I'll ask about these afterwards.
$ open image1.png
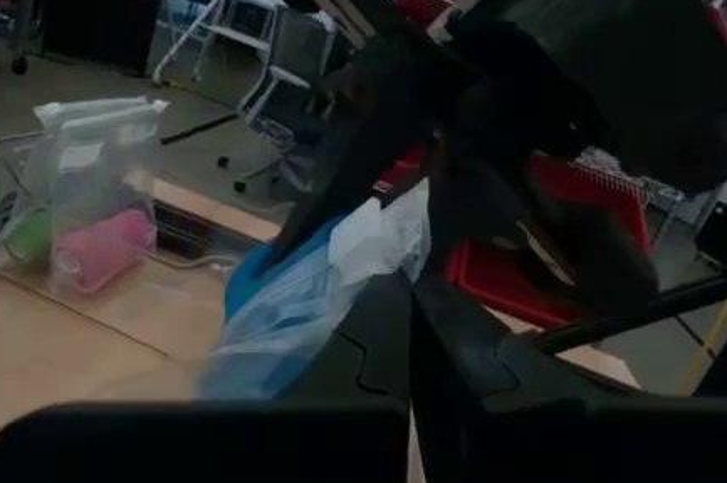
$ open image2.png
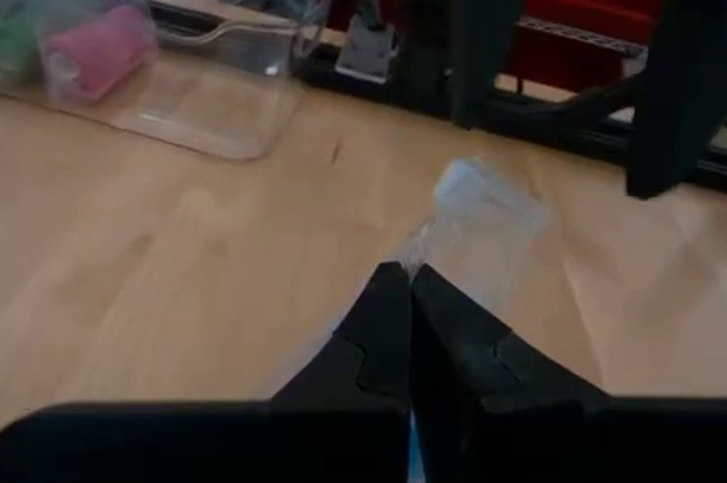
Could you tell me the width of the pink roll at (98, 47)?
51 mm
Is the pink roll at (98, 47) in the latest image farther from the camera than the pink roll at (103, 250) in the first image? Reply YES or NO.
NO
